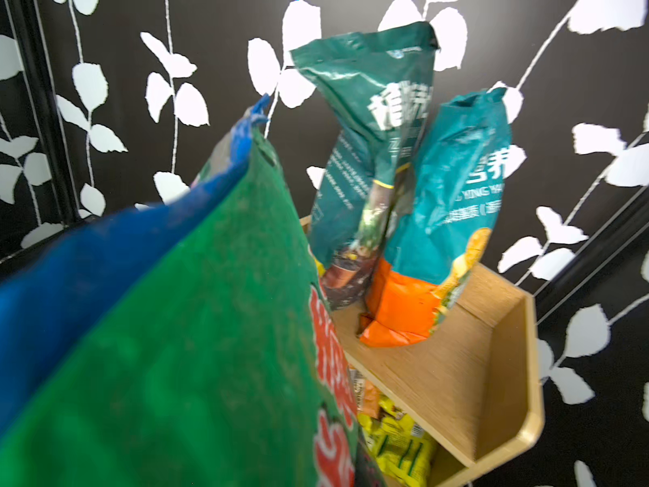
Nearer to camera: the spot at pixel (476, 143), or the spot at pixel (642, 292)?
It looks like the spot at pixel (476, 143) is nearer.
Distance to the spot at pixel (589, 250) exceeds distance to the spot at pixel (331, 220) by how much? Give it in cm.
Estimated 23.2 centimeters.
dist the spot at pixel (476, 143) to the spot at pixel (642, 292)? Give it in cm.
Just about 48.2 centimeters.
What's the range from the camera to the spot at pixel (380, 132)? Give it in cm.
Somewhere near 24.2 centimeters.
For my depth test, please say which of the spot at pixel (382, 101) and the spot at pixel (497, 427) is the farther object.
The spot at pixel (497, 427) is the more distant one.
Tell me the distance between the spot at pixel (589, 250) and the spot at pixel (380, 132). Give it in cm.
It's about 57.0 centimeters.
